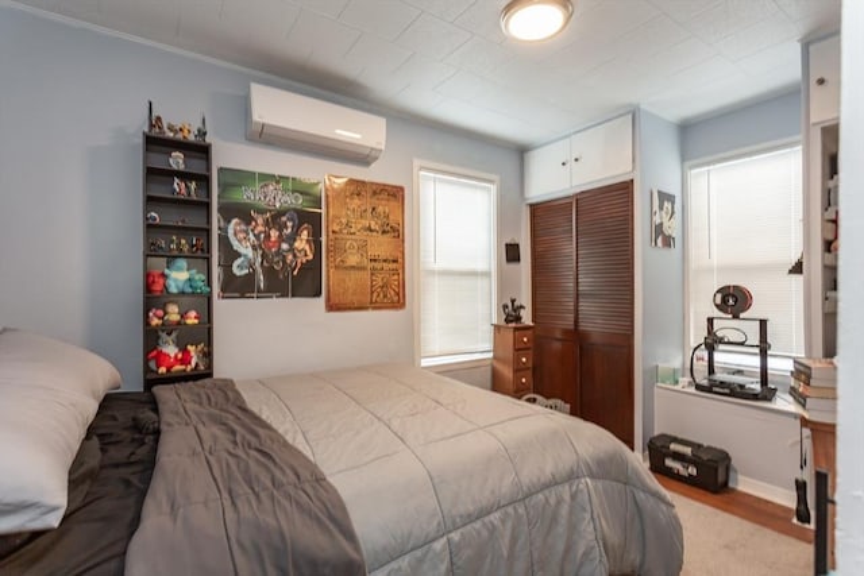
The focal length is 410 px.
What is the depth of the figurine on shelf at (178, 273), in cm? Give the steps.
Edge pixels: (177, 258), (177, 293)
Physical size ≈ 20.1 cm
Size in the image = 293 − 258 = 35 px
Depth = focal length × physical size ÷ size in the image = 410 × 20.1 ÷ 35 = 235.5 cm
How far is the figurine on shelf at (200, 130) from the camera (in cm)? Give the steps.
Edge pixels: (203, 113), (199, 141)
Physical size ≈ 15.9 cm
Size in the image = √((203 − 199)² + (141 − 113)²) = 28 px
Depth = focal length × physical size ÷ size in the image = 410 × 15.9 ÷ 28 = 232.8 cm
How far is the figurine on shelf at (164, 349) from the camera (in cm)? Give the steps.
Edge pixels: (162, 331), (162, 373)
Physical size ≈ 23.4 cm
Size in the image = 373 − 331 = 42 px
Depth = focal length × physical size ÷ size in the image = 410 × 23.4 ÷ 42 = 228.4 cm
